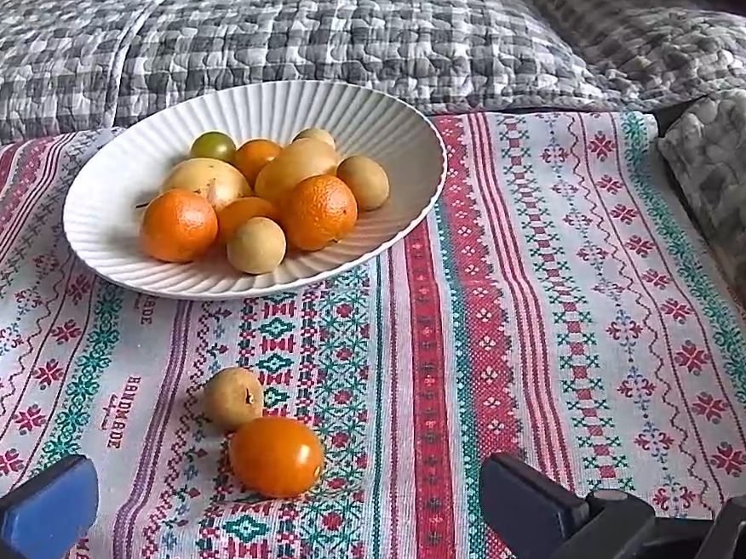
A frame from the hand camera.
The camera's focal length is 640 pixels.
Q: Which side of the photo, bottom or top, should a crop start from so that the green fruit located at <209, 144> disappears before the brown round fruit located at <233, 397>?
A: top
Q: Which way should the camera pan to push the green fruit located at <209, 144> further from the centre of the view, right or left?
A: right
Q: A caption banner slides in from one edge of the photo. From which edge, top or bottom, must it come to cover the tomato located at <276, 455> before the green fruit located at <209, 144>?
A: bottom
